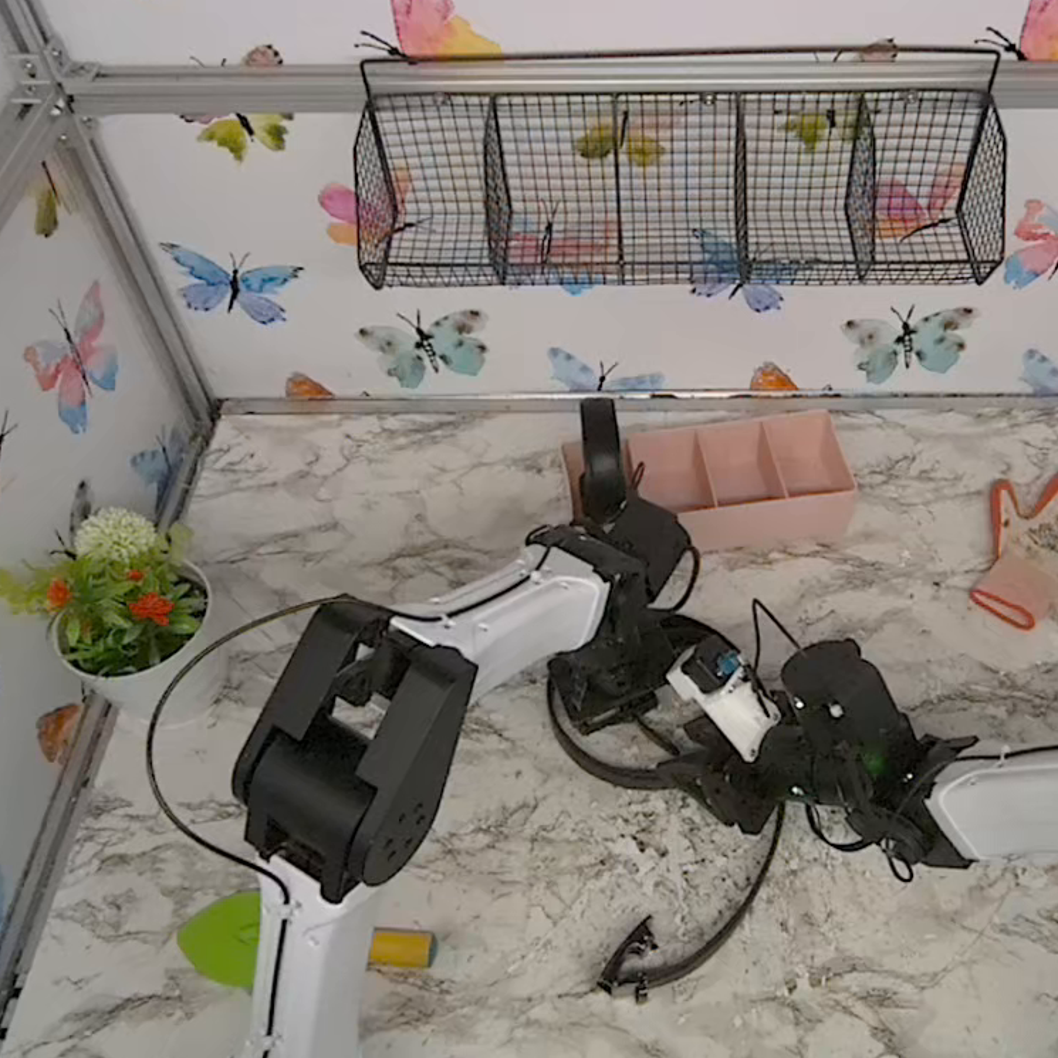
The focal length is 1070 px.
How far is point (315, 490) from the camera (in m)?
1.160
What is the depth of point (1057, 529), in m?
1.096
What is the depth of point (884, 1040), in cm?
81.2
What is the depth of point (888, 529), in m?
1.123
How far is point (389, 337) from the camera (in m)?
1.217
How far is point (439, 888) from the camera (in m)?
0.884
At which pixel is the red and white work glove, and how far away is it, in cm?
(1040, 551), 109.1 cm
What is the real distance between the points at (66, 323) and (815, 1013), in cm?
90.9
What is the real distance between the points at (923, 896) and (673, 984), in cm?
21.8
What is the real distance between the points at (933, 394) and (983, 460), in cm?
13.3
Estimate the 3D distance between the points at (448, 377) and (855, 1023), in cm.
80.6
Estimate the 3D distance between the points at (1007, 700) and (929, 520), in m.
0.218
